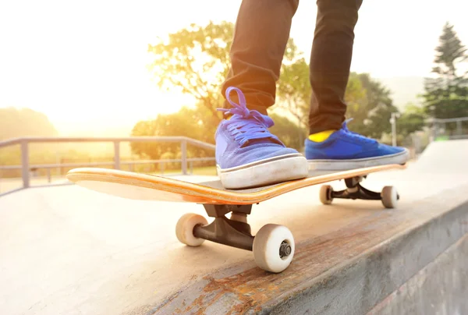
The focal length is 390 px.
1. Can you tell if the blue sneaker at (351, 152) is closer to the camera than the wooden skateboard deck at (200, 190)?
no
2. The wooden skateboard deck at (200, 190) from the blue sneaker at (351, 152), distance? (Unit: meters)
Approximately 0.613 metres.
3. How far is the surface at (321, 10) located from the white shoe sole at (358, 162)? (Unit: meters)
Around 0.440 metres, point to point.
4. When you look at this photo, can you tell me which of the two, the surface at (238, 54) or the surface at (321, 10), is positioned farther away from the camera that took it?
Farther: the surface at (321, 10)
5. Tell me how far it is between the surface at (337, 47) and the surface at (246, 47). (Unit: meters)
0.421 metres
6. what depth is the white shoe sole at (358, 162) at
(Unit: meters)
About 1.072 metres.
